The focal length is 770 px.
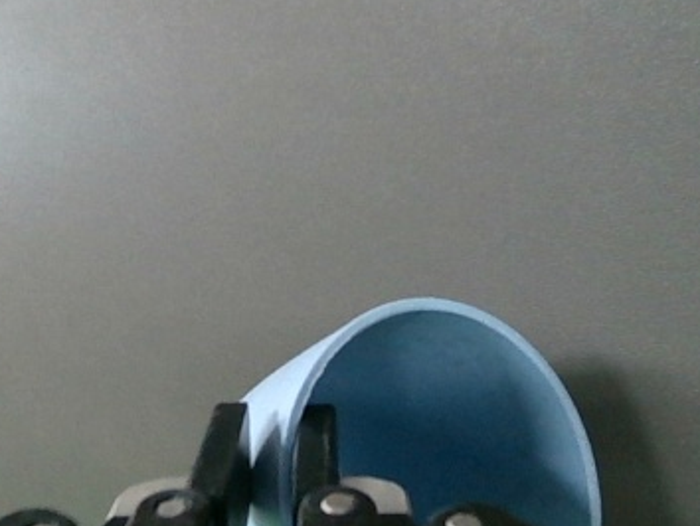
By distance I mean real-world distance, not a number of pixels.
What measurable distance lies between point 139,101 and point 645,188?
22.1cm

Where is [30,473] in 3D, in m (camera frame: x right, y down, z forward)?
(-0.169, 0.111, 0.409)

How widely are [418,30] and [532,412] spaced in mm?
119

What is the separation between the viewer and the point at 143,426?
34.0 cm

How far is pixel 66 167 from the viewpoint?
1.215ft

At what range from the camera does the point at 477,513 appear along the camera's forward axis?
0.384ft

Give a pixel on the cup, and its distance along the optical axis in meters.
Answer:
[447, 434], 0.207 meters

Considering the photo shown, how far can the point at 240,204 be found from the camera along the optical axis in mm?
290

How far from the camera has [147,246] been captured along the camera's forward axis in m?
0.33

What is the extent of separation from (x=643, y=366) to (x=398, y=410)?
0.07m

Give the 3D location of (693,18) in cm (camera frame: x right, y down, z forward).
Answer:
(8.2, -5.9, 18.1)

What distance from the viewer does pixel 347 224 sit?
0.26 metres

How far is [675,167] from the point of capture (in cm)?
18.7

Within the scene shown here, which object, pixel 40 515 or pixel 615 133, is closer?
pixel 40 515

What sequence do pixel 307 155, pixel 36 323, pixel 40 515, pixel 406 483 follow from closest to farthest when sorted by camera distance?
pixel 40 515 < pixel 406 483 < pixel 307 155 < pixel 36 323

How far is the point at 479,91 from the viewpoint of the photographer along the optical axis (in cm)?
22.0

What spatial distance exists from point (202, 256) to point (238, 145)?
0.05 m

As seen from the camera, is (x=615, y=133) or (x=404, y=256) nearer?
(x=615, y=133)
